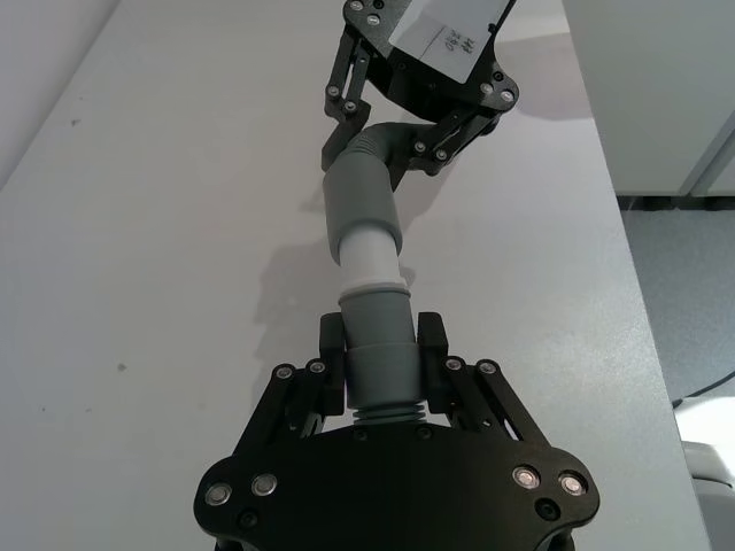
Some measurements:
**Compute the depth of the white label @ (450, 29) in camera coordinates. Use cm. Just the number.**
21

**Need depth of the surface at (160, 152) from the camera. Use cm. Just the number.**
38

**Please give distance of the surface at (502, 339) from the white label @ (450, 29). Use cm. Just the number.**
17

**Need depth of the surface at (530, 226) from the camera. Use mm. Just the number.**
334

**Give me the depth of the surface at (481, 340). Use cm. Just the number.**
27

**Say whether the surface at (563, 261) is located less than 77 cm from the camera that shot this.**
yes

